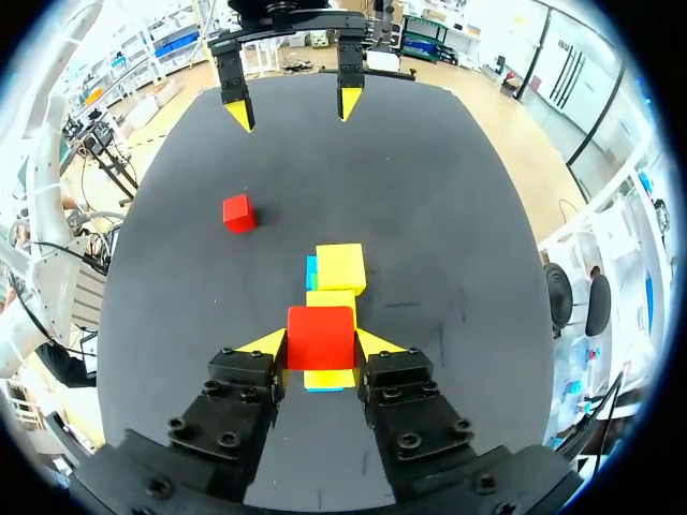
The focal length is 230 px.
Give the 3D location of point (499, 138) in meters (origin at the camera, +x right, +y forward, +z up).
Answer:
(1.661, 1.551, 1.091)

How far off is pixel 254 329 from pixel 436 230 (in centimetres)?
23.3

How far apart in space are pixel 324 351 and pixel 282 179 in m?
0.238

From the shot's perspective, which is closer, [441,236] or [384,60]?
[441,236]

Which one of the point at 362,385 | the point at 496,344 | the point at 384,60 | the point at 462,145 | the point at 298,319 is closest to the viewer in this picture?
the point at 362,385

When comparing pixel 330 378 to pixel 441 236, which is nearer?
pixel 330 378

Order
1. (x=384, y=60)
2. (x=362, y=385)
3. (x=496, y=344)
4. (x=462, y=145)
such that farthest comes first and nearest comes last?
(x=384, y=60) > (x=462, y=145) > (x=496, y=344) > (x=362, y=385)

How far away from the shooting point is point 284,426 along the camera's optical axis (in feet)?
0.551

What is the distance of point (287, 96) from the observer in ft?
1.244

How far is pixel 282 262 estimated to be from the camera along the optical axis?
0.780ft

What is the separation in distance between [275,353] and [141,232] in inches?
12.57

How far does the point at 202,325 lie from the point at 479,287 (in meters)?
0.316

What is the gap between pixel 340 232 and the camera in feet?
0.828

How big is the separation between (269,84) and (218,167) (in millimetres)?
284

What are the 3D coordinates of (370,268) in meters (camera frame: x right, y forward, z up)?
(0.043, 0.235, -0.019)

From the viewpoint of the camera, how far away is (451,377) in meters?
0.185

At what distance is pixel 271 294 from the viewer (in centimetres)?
22.3

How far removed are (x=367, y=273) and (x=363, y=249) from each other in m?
0.027

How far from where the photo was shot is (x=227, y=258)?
9.41 inches

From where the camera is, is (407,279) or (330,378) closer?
(330,378)

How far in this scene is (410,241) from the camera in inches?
9.75

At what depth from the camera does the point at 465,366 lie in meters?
0.188

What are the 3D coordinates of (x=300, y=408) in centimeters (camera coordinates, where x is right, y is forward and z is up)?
(-2.8, 17.7, -15.1)
